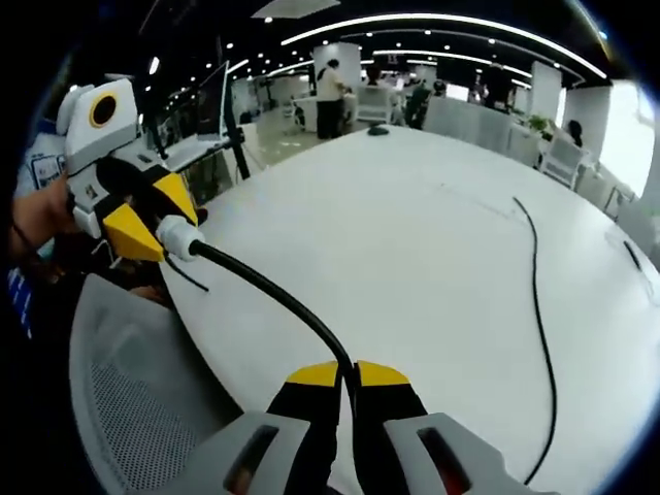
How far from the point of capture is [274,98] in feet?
14.304

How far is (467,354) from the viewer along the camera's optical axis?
0.208 metres

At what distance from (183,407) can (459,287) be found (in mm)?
395

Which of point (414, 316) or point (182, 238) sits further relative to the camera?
point (414, 316)

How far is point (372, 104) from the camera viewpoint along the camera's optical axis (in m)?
2.383

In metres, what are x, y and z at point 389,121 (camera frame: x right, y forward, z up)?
(0.673, 2.476, 1.811)

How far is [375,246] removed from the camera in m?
0.352

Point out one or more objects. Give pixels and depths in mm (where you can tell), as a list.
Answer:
- cable (269, 289)
- gland (182, 238): 92 mm

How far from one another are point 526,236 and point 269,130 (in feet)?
16.874

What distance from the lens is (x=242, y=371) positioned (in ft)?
0.712

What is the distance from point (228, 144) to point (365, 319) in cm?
59.5

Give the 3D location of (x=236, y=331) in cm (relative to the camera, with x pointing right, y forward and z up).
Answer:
(-13.8, 25.8, -10.2)

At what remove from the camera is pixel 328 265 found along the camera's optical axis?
1.087 feet

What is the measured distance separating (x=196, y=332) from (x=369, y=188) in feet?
1.508

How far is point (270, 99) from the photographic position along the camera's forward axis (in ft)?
14.345

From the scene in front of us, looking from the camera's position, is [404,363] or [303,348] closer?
[404,363]

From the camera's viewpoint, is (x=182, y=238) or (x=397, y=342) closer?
(x=182, y=238)

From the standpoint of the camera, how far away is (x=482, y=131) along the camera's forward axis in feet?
2.550
